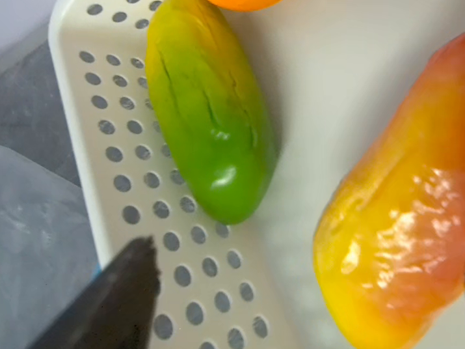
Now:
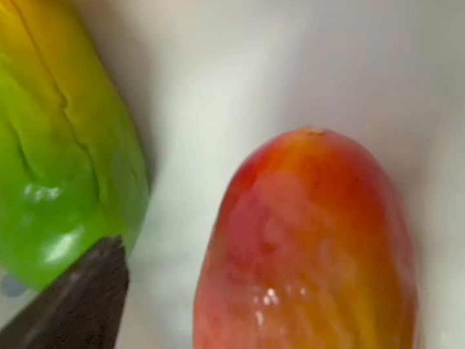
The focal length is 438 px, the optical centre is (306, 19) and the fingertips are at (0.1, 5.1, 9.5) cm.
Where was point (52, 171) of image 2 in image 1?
[227, 122]
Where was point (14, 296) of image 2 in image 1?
[189, 212]
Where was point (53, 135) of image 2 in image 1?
[228, 100]
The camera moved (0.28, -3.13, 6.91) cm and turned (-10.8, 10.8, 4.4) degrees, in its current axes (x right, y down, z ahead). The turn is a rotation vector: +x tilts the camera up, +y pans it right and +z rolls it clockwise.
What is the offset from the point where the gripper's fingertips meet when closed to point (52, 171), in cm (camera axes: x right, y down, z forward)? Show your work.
Same point in image 1: (227, 122)
Lens distortion: small
Corrected for the turn = (227, 122) rotated by (10.8, -10.8, -4.4) degrees = (146, 50)
Shift in y = 50 - 171 = -121 px
Pixels from centre = 50 - 19 = 31 px
Depth = (focal length * move down - pixels from centre * move ahead) / shift = (438 * (-3.13) - 31 * 6.91) / (-121) = (-1370.94 - 214.21) / (-121) = -1585.15 / (-121) = 13.1 cm
Right of the camera: about -7.6 cm
Down from the camera: about 4.3 cm
From the fingertips = (right, down, depth) - fingertips = (-7.6, 4.3, 13.1) - (0.1, 5.1, 9.5) = (-7.7, -0.8, 3.6) cm
Is that point where the fingertips would close? no
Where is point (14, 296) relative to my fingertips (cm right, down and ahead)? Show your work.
Same point in image 1: (189, 212)
Lens distortion: small
Corrected for the turn = (189, 212) rotated by (10.8, -10.8, -4.4) degrees = (118, 140)
Shift in y = 140 - 296 = -156 px
Pixels from centre = 140 - 19 = 121 px
Depth = (focal length * move down - pixels from centre * move ahead) / shift = (438 * (-3.13) - 121 * 6.91) / (-156) = (-1370.94 - 836.11) / (-156) = -2207.05 / (-156) = 14.1 cm
Right of the camera: about -9.4 cm
Down from the camera: about 8.3 cm
From the fingertips = (right, down, depth) - fingertips = (-9.4, 8.3, 14.1) - (0.1, 5.1, 9.5) = (-9.5, 3.2, 4.6) cm
Is that point where the fingertips would close? no
